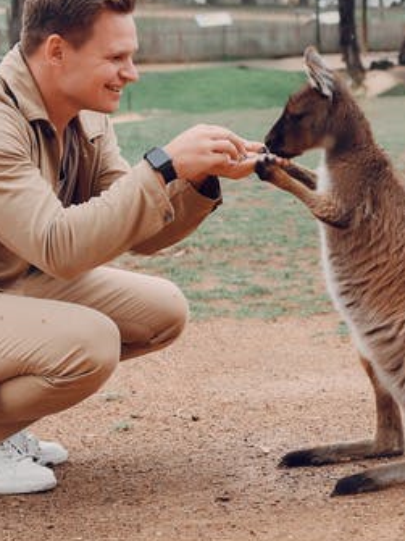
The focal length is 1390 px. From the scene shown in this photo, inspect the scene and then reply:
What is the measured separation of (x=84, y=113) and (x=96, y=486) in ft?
3.46

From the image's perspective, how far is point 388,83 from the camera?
1019 inches

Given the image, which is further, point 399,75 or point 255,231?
point 399,75

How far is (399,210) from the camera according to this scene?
13.6ft

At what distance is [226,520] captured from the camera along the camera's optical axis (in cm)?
366

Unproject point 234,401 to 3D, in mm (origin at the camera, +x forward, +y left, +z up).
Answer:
(4990, -115, -463)

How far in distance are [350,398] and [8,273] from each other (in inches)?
66.0

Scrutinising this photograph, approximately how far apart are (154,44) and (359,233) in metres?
25.8

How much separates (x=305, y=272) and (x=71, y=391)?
3.99 m

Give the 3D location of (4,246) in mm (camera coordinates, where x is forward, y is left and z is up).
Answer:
(3751, 532, 66)

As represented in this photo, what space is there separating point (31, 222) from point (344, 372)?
7.67 ft

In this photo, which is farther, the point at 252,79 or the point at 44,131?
the point at 252,79

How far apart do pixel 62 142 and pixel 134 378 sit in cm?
171

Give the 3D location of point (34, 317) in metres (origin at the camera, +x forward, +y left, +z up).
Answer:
(3.62, 0.43, -0.12)

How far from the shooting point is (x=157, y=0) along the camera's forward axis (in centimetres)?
3599

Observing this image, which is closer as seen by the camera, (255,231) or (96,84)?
(96,84)

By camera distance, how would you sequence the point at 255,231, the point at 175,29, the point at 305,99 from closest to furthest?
the point at 305,99, the point at 255,231, the point at 175,29

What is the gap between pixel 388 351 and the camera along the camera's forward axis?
13.0 feet

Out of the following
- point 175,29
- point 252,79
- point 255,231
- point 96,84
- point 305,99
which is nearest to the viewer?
point 96,84

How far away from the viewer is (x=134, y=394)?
510cm

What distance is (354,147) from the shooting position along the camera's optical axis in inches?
169

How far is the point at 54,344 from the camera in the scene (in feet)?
11.8

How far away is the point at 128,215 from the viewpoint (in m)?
3.37
